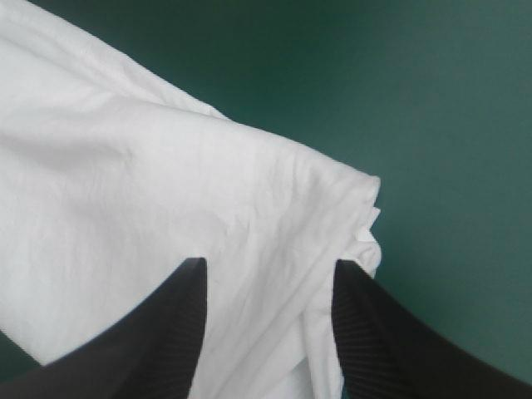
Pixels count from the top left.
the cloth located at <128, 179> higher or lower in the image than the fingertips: higher
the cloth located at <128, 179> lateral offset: 8.2 cm left
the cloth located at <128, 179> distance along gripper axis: 12.4 cm
